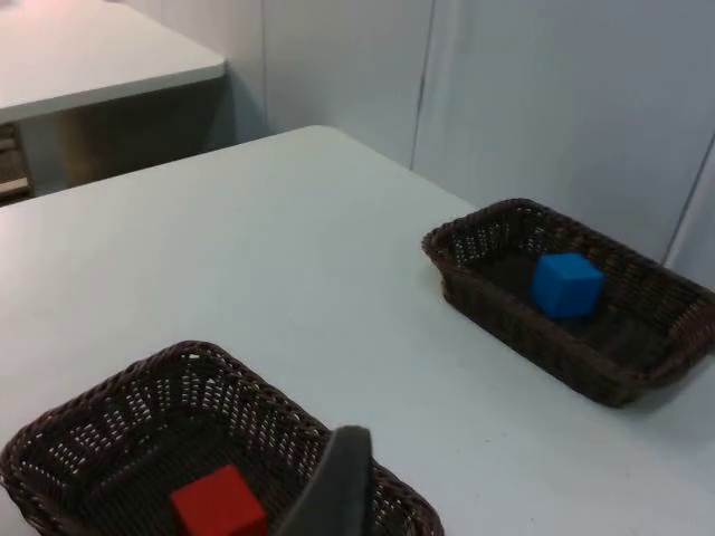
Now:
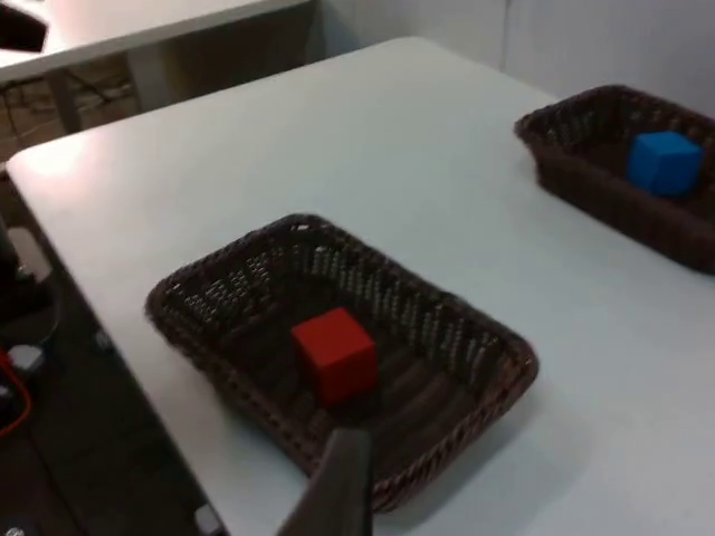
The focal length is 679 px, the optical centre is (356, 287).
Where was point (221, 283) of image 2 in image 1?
[94, 426]
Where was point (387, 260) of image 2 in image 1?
[285, 403]
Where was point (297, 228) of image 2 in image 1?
[188, 357]
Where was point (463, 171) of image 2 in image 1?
[369, 280]
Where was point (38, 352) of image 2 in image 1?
out of view
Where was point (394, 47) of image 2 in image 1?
[304, 136]
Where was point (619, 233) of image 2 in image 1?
[524, 358]
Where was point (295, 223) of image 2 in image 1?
[185, 352]
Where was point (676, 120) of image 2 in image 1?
[579, 238]
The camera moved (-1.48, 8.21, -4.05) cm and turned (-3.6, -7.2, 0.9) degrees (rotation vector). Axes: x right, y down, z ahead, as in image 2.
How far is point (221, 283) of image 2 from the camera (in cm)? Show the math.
Same point in image 1: (94, 426)
Lens distortion: small
Corrected for the turn = (94, 426) rotated by (3.6, 7.2, -0.9) degrees = (192, 381)
Shift in y = 381 - 283 = 98 px
Pixels from centre = 381 - 287 = 94 px
Depth = (focal length * move down - pixels from centre * move ahead) / shift = (679 * 8.21 - 94 * (-4.05)) / 98 = (5574.59 - (-380.7)) / 98 = 5955.29 / 98 = 60.8 cm
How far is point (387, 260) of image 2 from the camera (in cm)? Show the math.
Same point in image 1: (285, 403)
Lens distortion: small
Corrected for the turn = (285, 403) rotated by (3.6, 7.2, -0.9) degrees = (372, 359)
Shift in y = 359 - 260 = 99 px
Pixels from centre = 359 - 287 = 72 px
Depth = (focal length * move down - pixels from centre * move ahead) / shift = (679 * 8.21 - 72 * (-4.05)) / 99 = (5574.59 - (-291.6)) / 99 = 5866.19 / 99 = 59.3 cm
